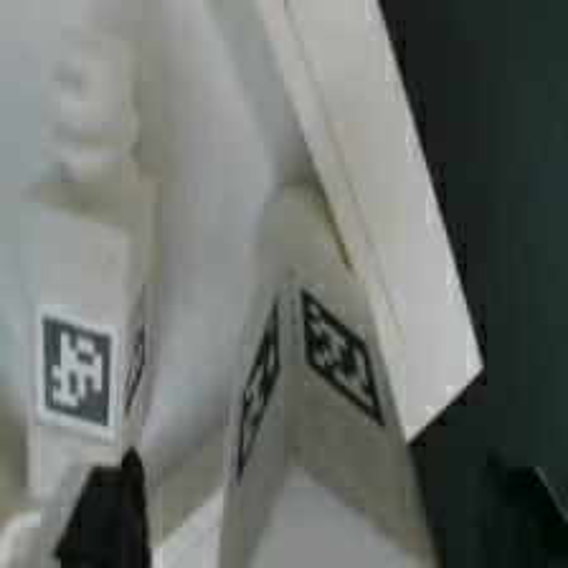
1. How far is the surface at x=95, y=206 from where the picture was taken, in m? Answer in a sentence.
The surface at x=95, y=206 is at a depth of 0.121 m.
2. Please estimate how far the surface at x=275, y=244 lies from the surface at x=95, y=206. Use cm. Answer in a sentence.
A string stretched from the surface at x=275, y=244 to the surface at x=95, y=206 would measure 5.4 cm.
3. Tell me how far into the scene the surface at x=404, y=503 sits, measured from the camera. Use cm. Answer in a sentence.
In this image, the depth of the surface at x=404, y=503 is roughly 7.7 cm.
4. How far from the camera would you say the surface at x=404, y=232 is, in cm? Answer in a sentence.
The distance from the camera to the surface at x=404, y=232 is 12.7 cm.
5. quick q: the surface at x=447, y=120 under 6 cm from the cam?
no
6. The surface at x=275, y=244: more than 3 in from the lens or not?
yes
